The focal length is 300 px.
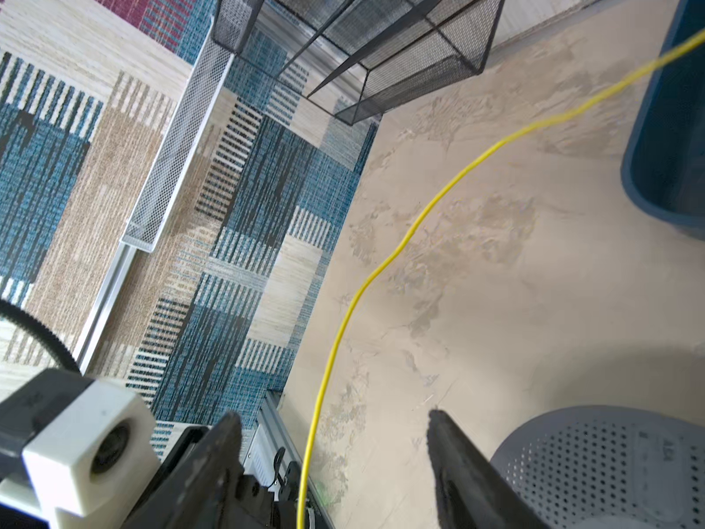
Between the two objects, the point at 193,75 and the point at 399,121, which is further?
the point at 399,121

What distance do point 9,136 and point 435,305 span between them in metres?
0.719

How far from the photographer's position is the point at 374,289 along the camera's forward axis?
1.761ft

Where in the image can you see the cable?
[419, 219]

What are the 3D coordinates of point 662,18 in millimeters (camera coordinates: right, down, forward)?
(307, -229, 314)

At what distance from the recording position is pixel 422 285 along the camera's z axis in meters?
0.451

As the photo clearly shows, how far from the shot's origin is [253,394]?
2.423 ft

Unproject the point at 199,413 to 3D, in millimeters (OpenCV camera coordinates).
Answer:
(-360, 325, 677)

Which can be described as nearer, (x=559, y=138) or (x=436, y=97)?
(x=559, y=138)

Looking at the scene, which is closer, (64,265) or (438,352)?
(438,352)

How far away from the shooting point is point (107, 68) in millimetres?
499

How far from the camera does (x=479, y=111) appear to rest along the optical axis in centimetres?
47.2

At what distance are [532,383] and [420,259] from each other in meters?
0.217

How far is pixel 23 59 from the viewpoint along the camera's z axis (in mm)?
443

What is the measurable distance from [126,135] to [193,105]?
0.136 m

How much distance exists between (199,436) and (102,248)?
0.529 meters

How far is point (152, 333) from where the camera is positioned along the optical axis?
0.601 m

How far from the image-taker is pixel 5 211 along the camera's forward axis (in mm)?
458
